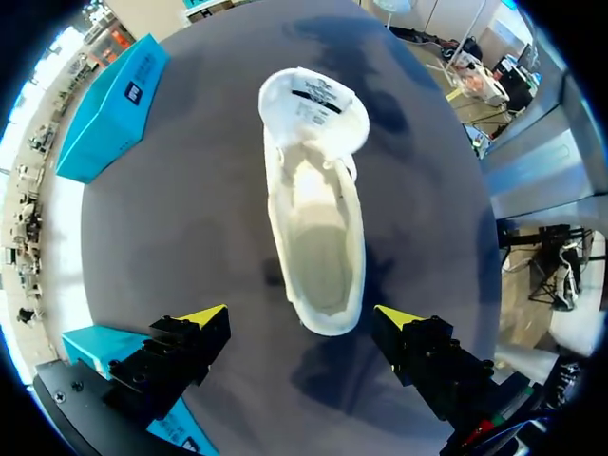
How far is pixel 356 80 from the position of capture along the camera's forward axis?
27.1 cm

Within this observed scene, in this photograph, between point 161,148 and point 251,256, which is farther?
point 161,148

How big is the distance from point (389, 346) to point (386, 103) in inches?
13.45

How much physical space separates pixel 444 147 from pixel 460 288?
0.742 ft

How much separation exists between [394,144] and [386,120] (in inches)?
1.84

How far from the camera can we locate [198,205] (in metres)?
0.271

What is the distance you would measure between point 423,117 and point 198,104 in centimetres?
41.3

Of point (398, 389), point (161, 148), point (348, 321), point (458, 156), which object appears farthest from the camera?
point (161, 148)

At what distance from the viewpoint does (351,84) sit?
0.887 ft

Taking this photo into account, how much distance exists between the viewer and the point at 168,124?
0.967 ft

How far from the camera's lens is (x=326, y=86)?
0.314 ft

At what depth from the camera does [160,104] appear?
0.306 m

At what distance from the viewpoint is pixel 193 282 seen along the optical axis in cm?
26.1

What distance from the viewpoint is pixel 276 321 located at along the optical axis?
248mm

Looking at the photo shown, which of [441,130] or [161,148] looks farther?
[161,148]

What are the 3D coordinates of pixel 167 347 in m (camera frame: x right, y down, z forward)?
(-0.050, 0.043, 0.053)

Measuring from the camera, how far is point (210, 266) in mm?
261

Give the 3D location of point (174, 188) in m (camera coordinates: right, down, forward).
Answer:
(-0.211, -0.073, 0.278)

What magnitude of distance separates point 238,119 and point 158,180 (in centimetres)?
18.0

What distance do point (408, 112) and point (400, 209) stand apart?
0.579ft

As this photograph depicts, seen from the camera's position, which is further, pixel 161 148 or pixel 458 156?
pixel 161 148

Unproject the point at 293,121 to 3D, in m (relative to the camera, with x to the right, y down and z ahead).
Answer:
(-0.007, -0.083, 0.133)

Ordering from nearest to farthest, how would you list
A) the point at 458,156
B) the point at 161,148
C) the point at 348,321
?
the point at 348,321, the point at 458,156, the point at 161,148
